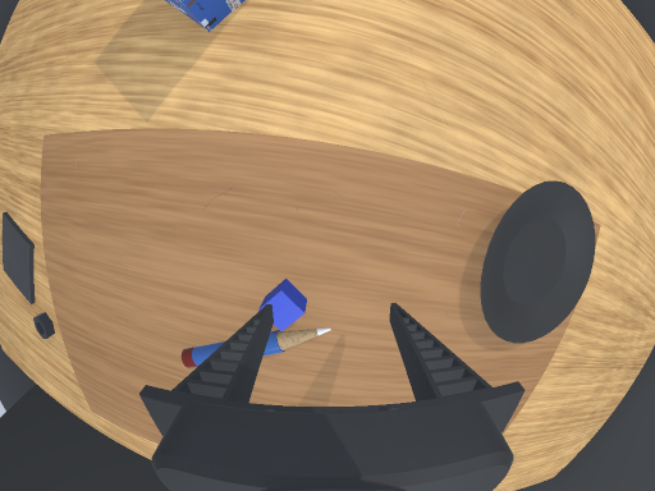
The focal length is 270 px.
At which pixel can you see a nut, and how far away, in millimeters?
[46,325], 214 millimeters

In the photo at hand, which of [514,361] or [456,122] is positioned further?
[514,361]

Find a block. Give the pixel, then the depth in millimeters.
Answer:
[285,304], 184 millimeters

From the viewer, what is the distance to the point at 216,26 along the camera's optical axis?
155mm

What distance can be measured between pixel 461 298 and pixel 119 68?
1.196ft

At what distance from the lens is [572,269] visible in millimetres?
193

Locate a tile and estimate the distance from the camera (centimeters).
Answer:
[22, 257], 19.6 centimeters

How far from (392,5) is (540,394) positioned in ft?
1.502

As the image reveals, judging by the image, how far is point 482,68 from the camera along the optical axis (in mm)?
162

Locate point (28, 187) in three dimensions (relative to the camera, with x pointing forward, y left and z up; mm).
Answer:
(182, 359, 70)

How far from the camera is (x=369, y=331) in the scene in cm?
21.5

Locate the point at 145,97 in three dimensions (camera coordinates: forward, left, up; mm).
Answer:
(168, 150, 122)

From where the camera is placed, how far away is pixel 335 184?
0.187 m

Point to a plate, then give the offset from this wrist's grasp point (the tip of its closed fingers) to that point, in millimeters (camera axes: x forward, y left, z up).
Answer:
(537, 262), offset (46, -188, 23)

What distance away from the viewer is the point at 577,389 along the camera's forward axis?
0.253m

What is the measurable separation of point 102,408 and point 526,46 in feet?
2.213

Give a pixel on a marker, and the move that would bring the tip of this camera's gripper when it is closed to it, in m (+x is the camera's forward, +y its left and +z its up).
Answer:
(273,345), offset (0.048, 0.044, -0.039)

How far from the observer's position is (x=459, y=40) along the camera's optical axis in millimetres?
157

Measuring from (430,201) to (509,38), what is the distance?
173mm

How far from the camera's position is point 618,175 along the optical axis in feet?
0.582

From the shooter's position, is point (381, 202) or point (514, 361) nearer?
point (381, 202)

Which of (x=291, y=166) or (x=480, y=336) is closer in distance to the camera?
(x=291, y=166)
